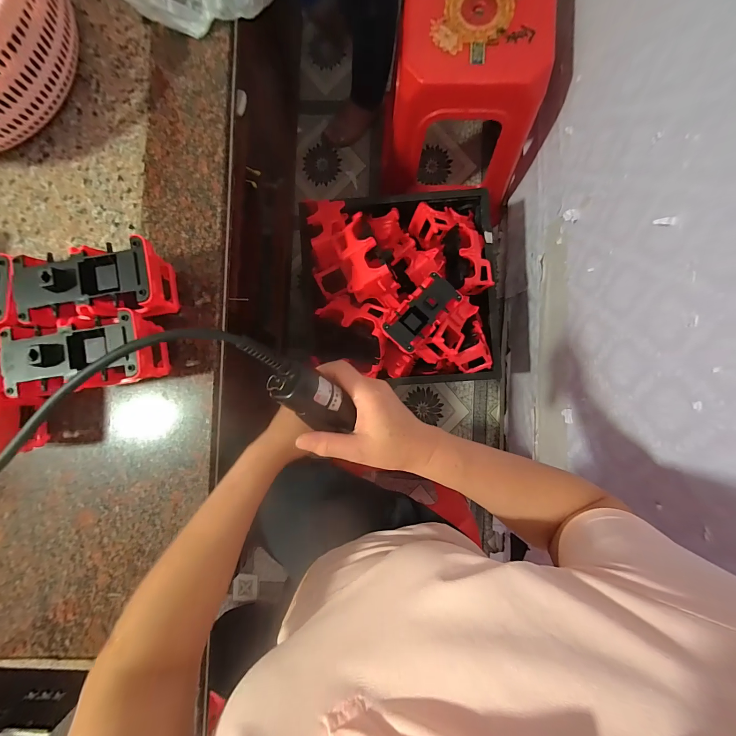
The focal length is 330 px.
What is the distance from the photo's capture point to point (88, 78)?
0.475m

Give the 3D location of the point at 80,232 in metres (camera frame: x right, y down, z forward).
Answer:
(-0.409, -0.193, 0.464)

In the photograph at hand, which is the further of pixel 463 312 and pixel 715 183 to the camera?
pixel 463 312

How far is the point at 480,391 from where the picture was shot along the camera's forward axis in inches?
42.60

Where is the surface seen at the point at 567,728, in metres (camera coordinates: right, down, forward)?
(0.088, 0.159, 0.144)

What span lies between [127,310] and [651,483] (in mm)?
711

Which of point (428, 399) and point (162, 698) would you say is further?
point (428, 399)

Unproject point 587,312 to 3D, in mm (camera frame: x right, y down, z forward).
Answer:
(420, -106, 623)

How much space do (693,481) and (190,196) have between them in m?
0.755

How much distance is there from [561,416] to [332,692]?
2.192ft

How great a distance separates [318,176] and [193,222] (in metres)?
0.871

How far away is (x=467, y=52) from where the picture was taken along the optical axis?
24.74 inches

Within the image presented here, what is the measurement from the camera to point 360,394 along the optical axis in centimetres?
27.6

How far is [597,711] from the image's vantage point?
143 millimetres

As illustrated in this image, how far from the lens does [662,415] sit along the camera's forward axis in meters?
0.442

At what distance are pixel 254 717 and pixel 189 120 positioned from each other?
2.161ft

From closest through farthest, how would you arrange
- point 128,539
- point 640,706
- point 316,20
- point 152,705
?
point 640,706, point 152,705, point 128,539, point 316,20

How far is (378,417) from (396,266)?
20.89 inches

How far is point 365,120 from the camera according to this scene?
1.085 m

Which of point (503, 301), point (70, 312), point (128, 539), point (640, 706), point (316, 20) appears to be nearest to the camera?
point (640, 706)

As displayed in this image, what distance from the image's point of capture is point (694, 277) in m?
0.403

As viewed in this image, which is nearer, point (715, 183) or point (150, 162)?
point (715, 183)

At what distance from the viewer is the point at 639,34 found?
0.504m
